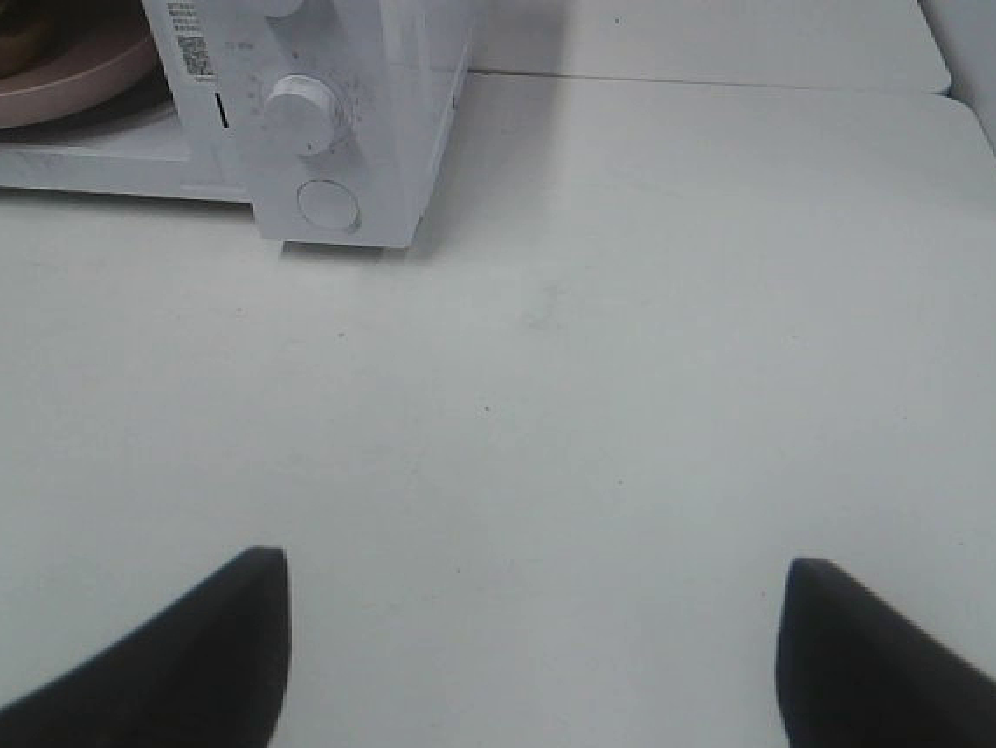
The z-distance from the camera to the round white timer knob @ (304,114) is 446 mm.
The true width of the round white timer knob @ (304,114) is 40 mm.
